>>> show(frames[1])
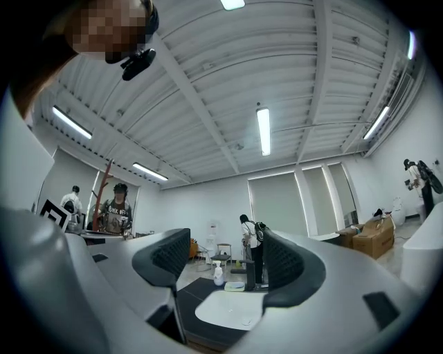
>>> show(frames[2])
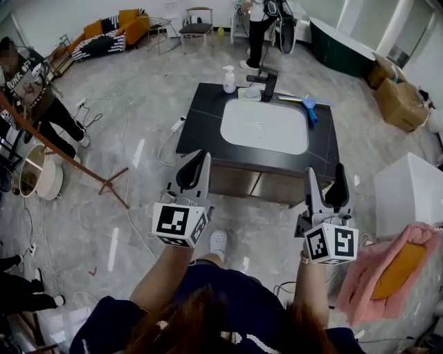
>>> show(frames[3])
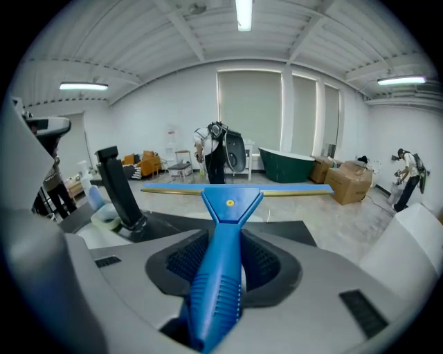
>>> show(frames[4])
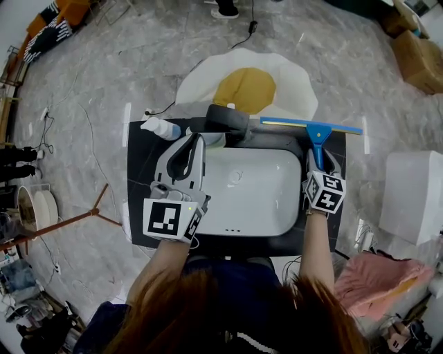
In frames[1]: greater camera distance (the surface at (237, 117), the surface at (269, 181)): The surface at (269, 181).
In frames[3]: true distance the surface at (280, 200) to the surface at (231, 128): 2.28 meters.
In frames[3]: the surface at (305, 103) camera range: 2.16 meters.
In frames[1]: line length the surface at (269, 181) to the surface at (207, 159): 2.43 meters.
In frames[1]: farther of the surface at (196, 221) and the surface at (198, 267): The surface at (196, 221).
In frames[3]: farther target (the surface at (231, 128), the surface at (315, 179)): The surface at (231, 128).
